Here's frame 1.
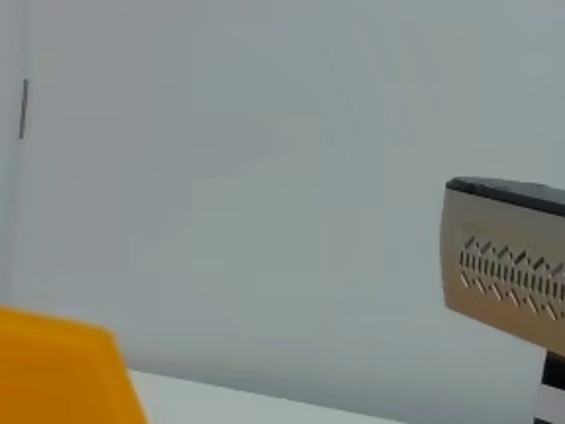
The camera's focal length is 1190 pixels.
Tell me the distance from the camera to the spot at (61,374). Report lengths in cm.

53.5 centimeters

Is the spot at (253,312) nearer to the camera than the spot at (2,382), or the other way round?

the spot at (2,382)

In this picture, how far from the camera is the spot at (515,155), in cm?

83.3 centimeters

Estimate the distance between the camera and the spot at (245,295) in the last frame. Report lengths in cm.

88.1 centimeters

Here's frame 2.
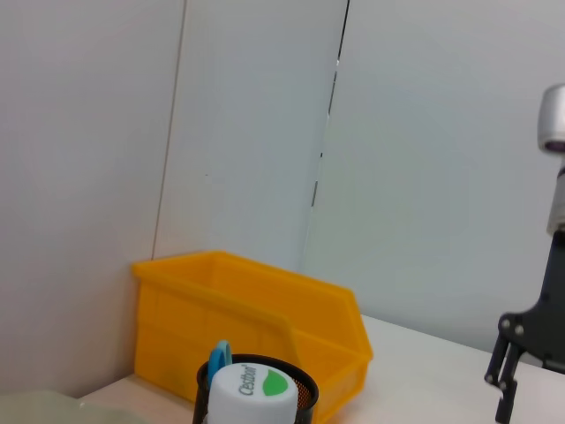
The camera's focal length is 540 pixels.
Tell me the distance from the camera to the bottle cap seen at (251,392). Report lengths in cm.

18.4 centimeters

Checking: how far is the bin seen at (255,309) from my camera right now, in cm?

46.2 centimeters

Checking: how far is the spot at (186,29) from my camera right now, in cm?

54.3 centimeters

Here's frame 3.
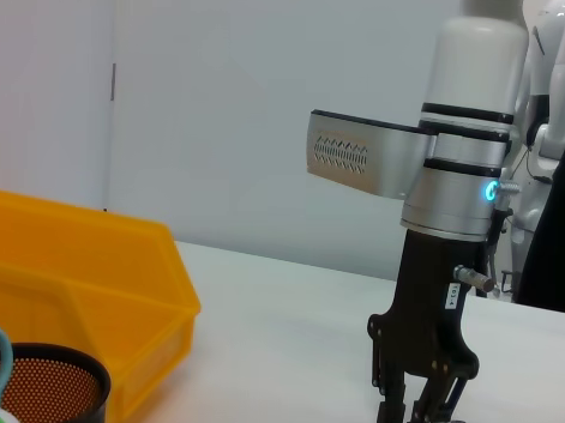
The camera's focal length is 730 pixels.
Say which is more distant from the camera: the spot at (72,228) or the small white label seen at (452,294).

the spot at (72,228)

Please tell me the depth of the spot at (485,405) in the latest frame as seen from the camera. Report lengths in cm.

58.7 centimeters

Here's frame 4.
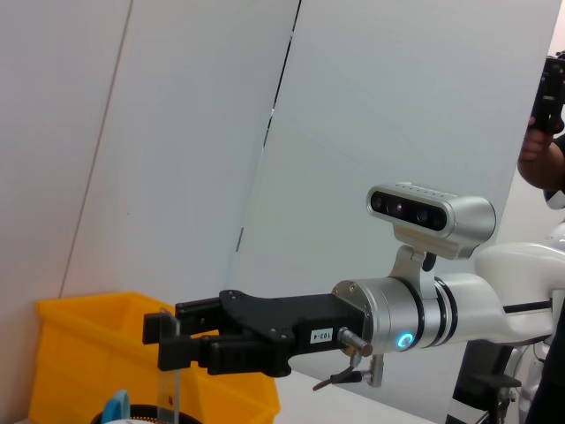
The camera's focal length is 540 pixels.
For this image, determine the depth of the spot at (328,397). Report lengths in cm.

79.1 centimeters

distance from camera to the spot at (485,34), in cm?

82.0 centimeters

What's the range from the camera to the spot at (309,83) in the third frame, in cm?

84.3 centimeters

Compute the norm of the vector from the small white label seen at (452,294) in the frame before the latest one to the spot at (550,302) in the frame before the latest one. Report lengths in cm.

79.0 centimeters

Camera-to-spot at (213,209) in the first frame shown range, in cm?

87.2 centimeters

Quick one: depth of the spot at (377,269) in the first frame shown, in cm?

86.1 centimeters

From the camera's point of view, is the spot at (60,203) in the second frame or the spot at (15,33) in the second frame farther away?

the spot at (60,203) in the second frame

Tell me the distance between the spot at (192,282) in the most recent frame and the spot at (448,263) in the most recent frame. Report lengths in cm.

39.7 centimeters

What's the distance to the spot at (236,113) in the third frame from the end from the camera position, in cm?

65.7 centimeters

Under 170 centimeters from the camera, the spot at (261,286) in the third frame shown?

yes

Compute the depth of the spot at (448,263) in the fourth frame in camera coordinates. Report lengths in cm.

83.7 centimeters

